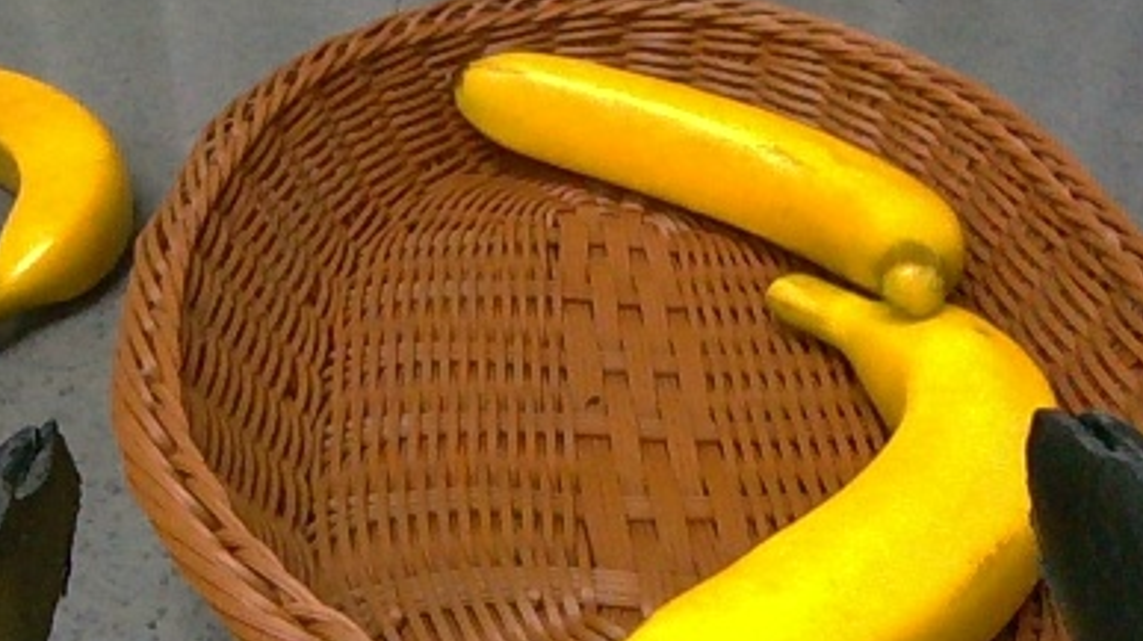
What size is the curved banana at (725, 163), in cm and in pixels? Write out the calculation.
True size ≈ 16.9 cm
Endpoints: (477, 61), (960, 261)
Size in the image = √((960 − 477)² + (261 − 61)²) = 523 px
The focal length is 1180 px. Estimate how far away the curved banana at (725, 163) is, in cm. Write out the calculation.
Distance = focal length × true size / size in the image = 1180 × 16.9 / 523 = 38.1 cm
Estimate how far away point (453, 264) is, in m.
0.379
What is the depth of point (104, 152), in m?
0.411
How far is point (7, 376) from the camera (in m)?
0.350
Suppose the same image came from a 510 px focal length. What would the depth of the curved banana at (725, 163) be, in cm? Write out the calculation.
Distance = focal length × true size / size in the image = 510 × 16.9 / 523 = 16.5 cm
